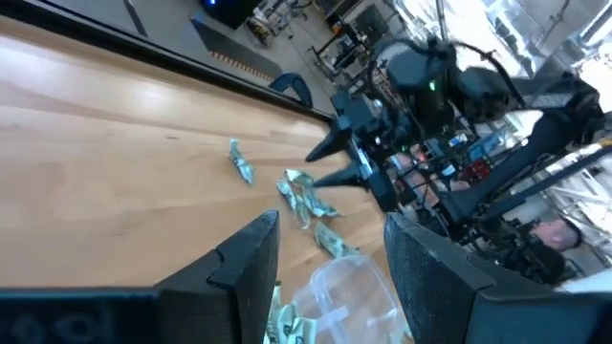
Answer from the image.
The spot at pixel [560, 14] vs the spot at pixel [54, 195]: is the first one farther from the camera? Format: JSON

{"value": true}

